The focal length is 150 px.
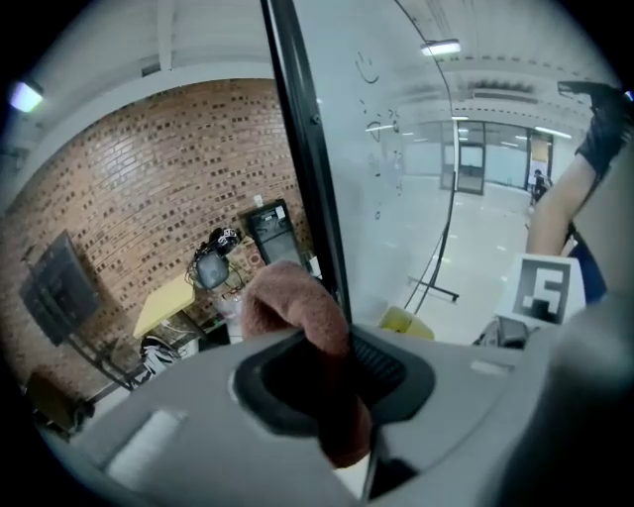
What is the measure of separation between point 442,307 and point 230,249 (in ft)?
6.526

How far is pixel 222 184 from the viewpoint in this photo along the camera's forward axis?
46.46 inches

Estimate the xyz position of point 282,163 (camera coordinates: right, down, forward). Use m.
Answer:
(-0.462, -0.995, 1.512)

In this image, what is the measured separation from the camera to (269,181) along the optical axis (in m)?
1.482

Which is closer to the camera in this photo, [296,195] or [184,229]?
[184,229]

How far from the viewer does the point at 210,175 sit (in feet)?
3.549

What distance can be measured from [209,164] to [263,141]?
0.594 m

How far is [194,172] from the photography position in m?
0.980

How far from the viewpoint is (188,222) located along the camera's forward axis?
1.066 metres

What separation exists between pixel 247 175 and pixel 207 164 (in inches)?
15.45

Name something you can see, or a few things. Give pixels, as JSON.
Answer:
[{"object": "cloth", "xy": [294, 309]}]

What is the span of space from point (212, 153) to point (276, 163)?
0.667 m

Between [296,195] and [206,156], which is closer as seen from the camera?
[206,156]

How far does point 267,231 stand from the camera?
4.014 feet

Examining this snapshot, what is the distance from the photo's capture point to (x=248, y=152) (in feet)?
4.039

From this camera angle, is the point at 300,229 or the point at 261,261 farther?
the point at 300,229

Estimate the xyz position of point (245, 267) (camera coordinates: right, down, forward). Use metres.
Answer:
(-0.666, 0.134, 1.179)

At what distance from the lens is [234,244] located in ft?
3.950
